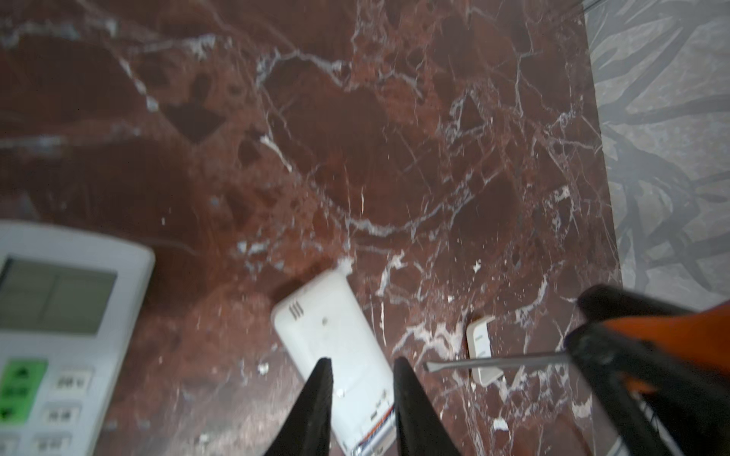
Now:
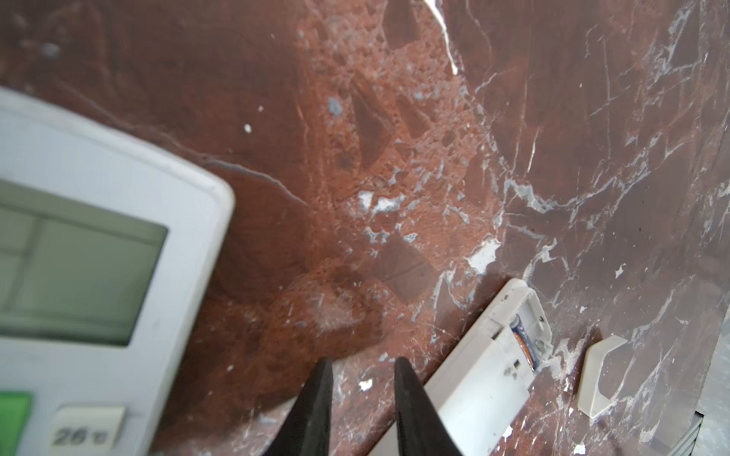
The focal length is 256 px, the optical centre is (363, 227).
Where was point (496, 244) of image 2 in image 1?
[350, 261]
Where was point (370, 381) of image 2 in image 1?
[266, 366]
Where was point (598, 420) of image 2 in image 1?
[511, 395]
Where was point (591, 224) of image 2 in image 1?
[432, 237]
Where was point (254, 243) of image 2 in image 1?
[171, 281]
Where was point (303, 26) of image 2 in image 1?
[191, 168]
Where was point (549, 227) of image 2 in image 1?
[394, 243]
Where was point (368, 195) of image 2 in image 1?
[244, 244]
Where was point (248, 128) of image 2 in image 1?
[163, 220]
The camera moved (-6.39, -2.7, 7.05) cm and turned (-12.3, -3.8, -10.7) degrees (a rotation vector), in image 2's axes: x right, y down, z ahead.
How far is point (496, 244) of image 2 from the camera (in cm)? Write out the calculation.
In image 1: (350, 261)
Lens distortion: small
Without the rotation = (350, 261) rotated by (12.3, 3.8, 10.7) degrees = (366, 205)
Disparity in x = 366 − 496 = -130 px
Pixels from centre = 366 − 363 = 3 px
Depth = (focal length × move right − pixels from centre × move ahead) / disparity = (256 × (-6.39) − 3 × 7.05) / (-130) = (-1635.84 − 21.15) / (-130) = -1656.99 / (-130) = 12.7 cm
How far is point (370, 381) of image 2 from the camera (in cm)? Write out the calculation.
In image 1: (266, 366)
Lens distortion: small, but non-square pixels can throw off triangulation
Estimated depth ≈ 10.8 cm
